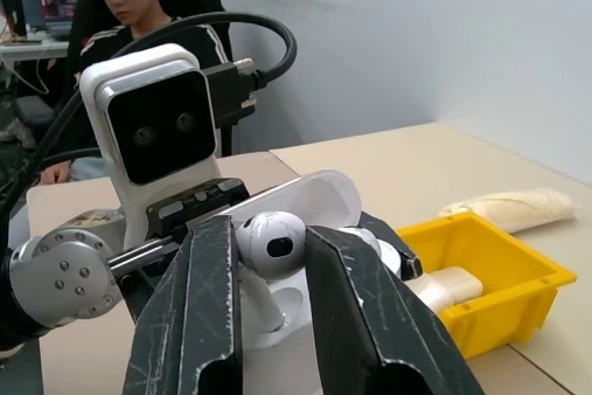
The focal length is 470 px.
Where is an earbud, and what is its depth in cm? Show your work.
Position in the image: (271, 238)
Opposite edges: (270, 212), (270, 279)
Size in the image = 279 - 212 = 67 px
Real size ≈ 1.5 cm
Depth = focal length × real size / size in the image = 470 × 1.5 / 67 = 10.5 cm
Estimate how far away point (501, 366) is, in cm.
37.9
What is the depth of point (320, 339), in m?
0.084
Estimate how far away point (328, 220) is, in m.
0.127
